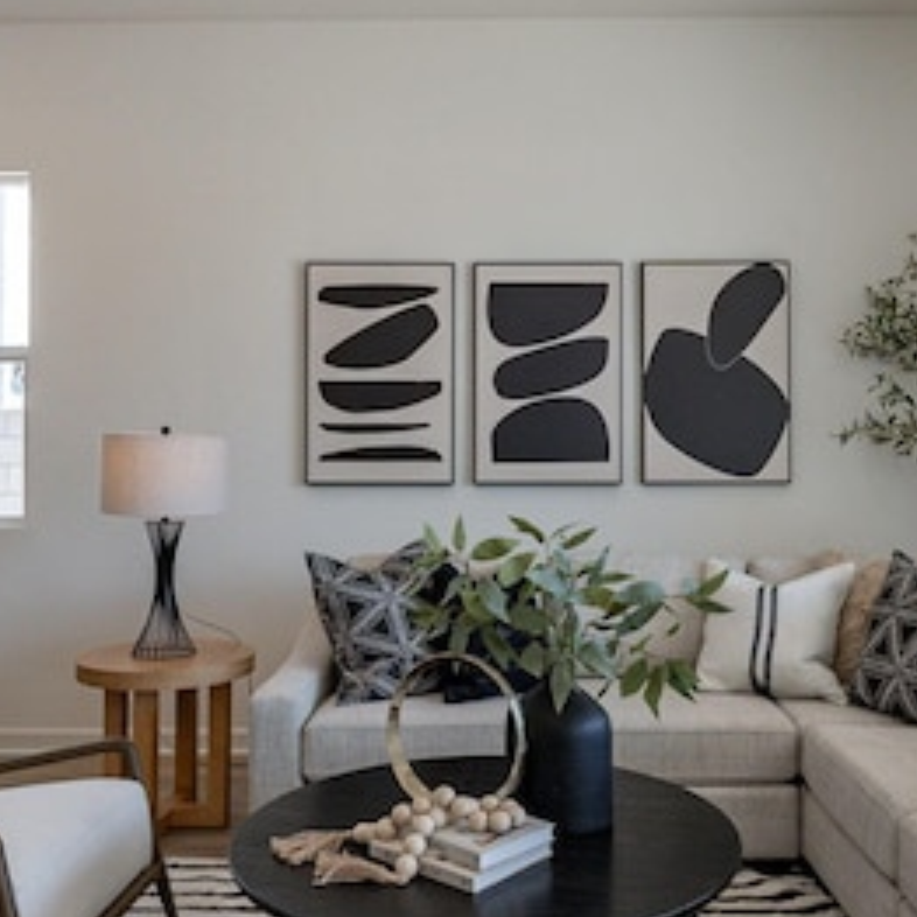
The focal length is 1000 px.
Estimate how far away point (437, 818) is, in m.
1.795
